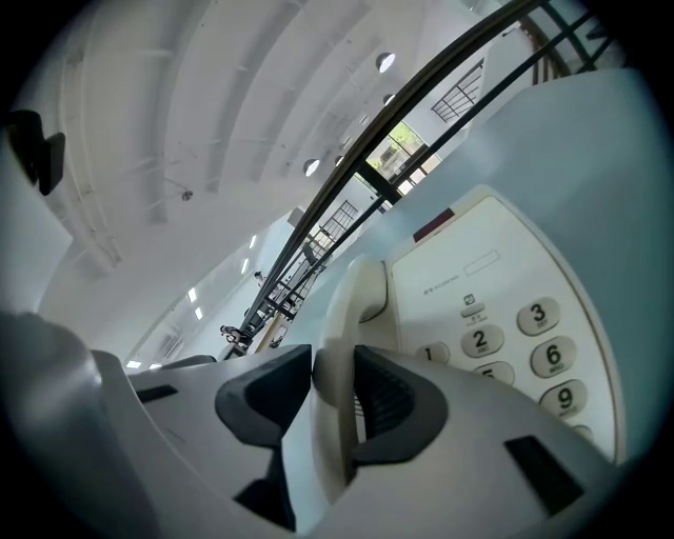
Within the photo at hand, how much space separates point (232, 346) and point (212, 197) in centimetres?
350.9

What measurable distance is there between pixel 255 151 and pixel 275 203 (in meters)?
1.698

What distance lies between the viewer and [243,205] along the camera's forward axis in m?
3.769

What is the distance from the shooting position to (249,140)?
2800 millimetres

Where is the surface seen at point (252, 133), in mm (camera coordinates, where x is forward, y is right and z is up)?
(2699, -1898, 3039)

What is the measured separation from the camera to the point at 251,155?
10.535ft

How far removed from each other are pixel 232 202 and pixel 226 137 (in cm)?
161.3

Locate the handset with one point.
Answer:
(343,315)

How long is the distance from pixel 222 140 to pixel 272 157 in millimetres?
1666

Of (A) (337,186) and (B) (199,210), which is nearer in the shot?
(A) (337,186)

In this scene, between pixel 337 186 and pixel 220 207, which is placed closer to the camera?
pixel 337 186

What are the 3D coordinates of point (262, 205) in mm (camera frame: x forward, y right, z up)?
(4265, -2166, 1822)

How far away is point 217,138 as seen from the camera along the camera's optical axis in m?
2.147

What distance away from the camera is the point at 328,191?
67.7 cm

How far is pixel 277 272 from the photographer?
1146 mm

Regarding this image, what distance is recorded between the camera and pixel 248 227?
3.857 metres

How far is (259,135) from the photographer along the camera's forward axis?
2.894m

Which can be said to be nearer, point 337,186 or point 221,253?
point 337,186
